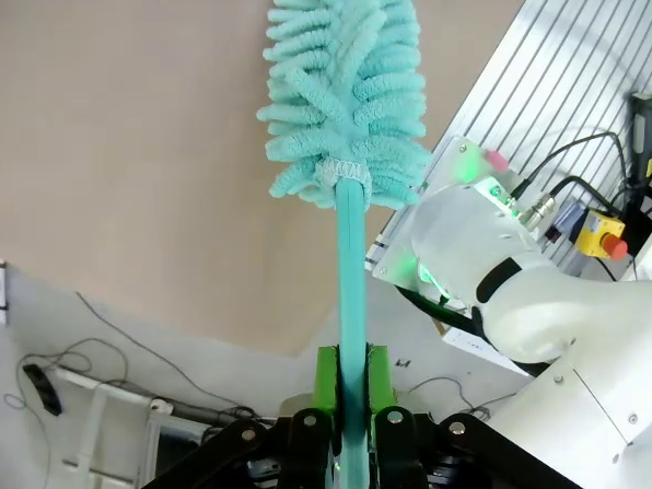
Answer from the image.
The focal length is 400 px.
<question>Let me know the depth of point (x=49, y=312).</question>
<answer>approximately 135.4 centimetres</answer>
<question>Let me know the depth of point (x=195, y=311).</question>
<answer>approximately 40.7 centimetres</answer>
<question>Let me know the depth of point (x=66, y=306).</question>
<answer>approximately 135.6 centimetres</answer>
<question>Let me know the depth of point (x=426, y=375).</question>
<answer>approximately 180.6 centimetres</answer>
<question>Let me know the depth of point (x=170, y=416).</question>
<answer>approximately 160.0 centimetres</answer>
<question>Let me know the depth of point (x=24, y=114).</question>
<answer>approximately 27.3 centimetres</answer>
